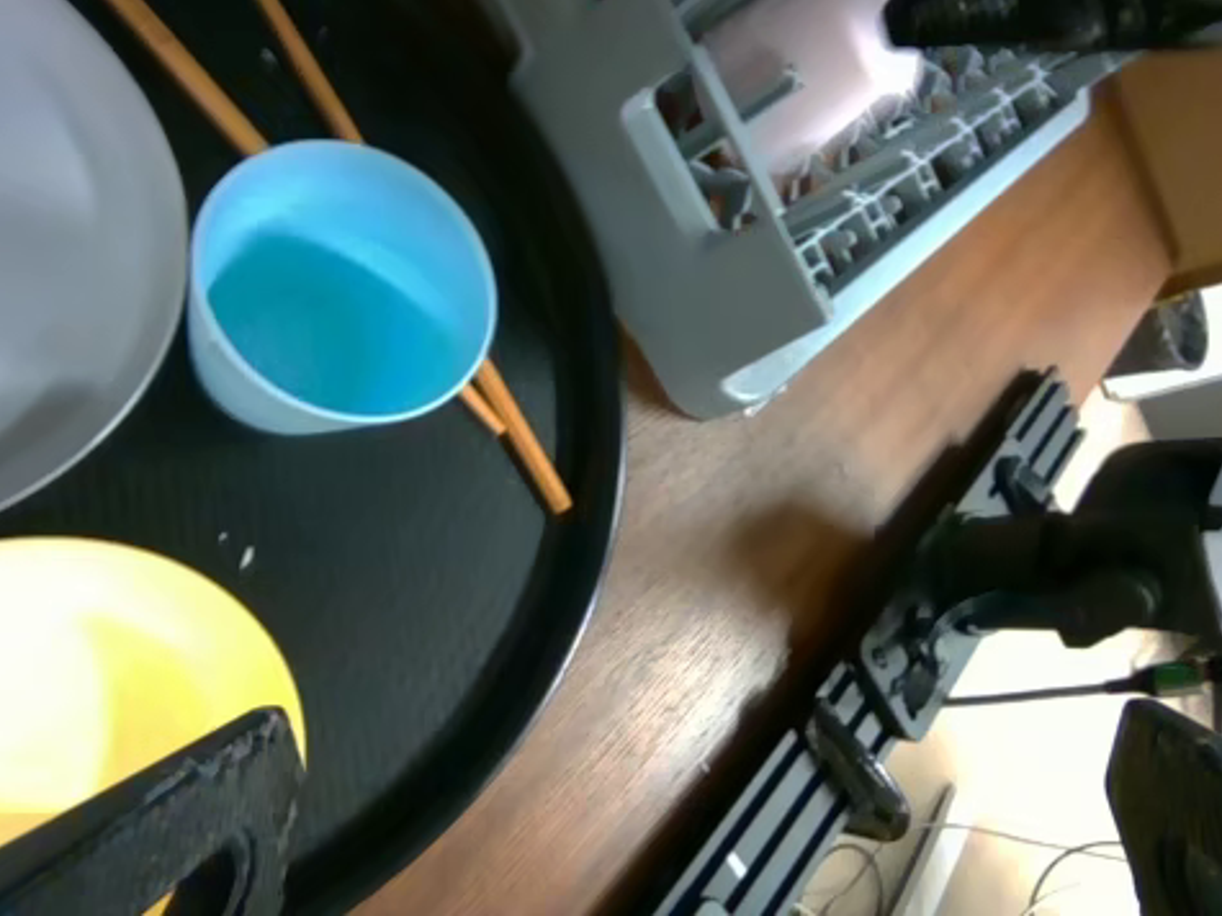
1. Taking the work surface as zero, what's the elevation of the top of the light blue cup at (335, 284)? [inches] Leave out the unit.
3.2
